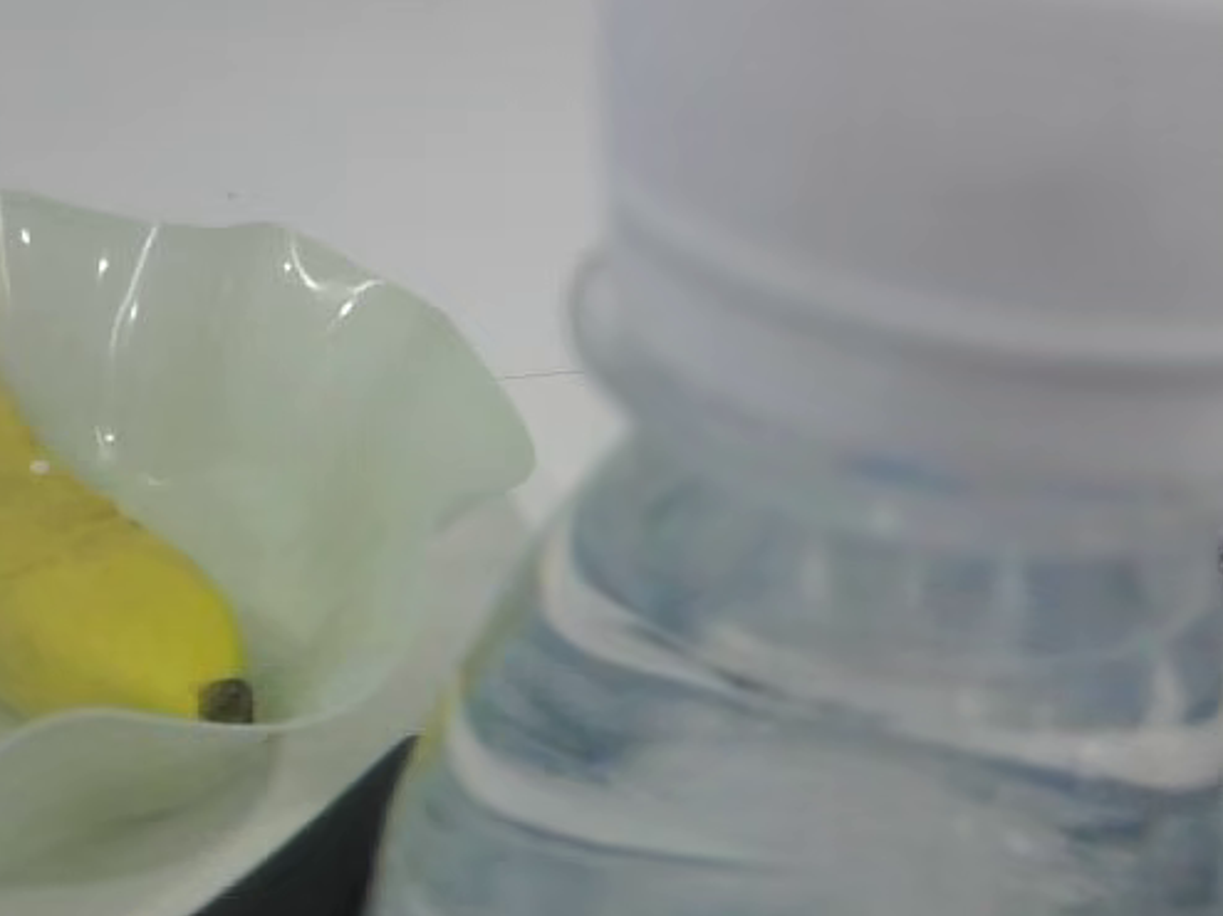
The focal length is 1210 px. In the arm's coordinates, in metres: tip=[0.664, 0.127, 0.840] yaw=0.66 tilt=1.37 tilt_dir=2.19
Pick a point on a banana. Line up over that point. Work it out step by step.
Banana: pixel (75, 607)
Spot straight below the gripper: below the picture
Error right in the picture ≈ -0.102 m
Error up in the picture ≈ 0.069 m
Picture right, in the arm's axes = (cos(yaw), sin(yaw)) = (cos(0.66), sin(0.66)) = (0.790, 0.613)
Picture up, in the arm's axes = (-sin(yaw), cos(yaw)) = (-0.613, 0.790)
Move = error right × picture right + error up × picture up = -0.102 × (0.790, 0.613) + 0.069 × (-0.613, 0.790) = (-0.123, -0.008) m
Target = tip + move = (0.664, 0.127) + (-0.123, -0.008) = (0.541, 0.119) m
Length of the move = √((-0.123)² + (-0.008)²) = 0.123 m
Lined up before moving (within 0.02 m)? 0.123 ≥ 0.02, so no
